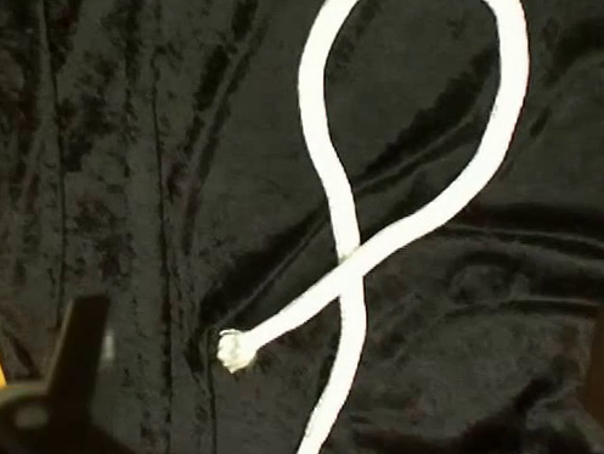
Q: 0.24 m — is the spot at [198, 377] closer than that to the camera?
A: No
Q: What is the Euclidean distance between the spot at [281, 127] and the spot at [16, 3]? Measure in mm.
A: 171 mm
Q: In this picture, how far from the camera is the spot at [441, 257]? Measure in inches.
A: 20.8 in
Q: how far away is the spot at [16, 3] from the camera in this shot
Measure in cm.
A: 50.3 cm
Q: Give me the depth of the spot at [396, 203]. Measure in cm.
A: 52.1 cm
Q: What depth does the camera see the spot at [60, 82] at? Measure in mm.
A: 515 mm
